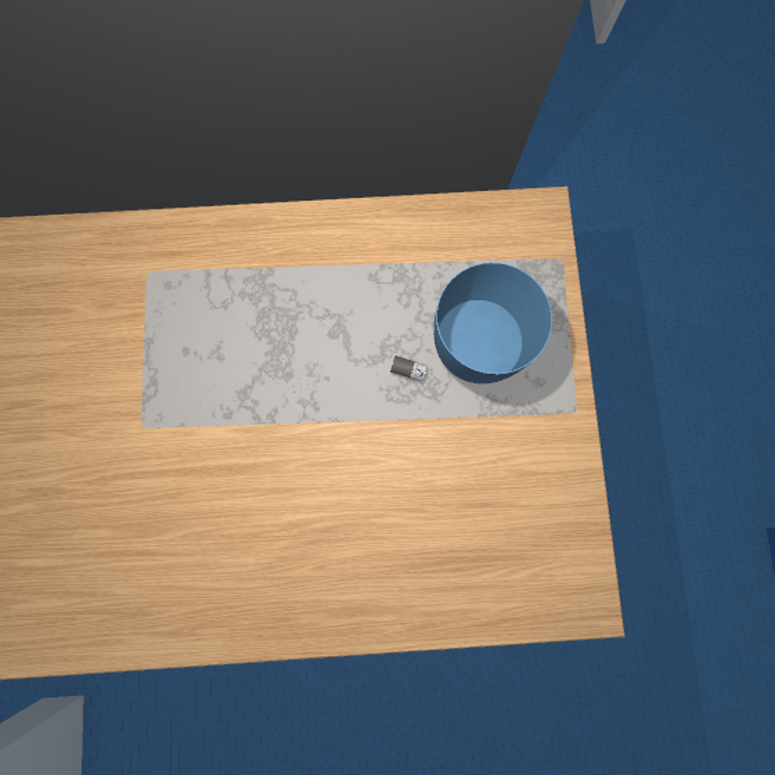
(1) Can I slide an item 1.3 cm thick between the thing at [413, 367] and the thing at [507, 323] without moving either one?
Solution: Yes
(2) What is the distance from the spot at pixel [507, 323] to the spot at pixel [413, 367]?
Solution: 16.6 cm
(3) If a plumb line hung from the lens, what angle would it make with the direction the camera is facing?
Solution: 10°
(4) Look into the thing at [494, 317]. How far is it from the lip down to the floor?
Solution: 12.3 cm
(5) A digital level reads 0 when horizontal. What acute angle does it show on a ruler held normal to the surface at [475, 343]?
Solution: 90°
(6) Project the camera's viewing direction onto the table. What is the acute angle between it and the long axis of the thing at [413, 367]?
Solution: 75°
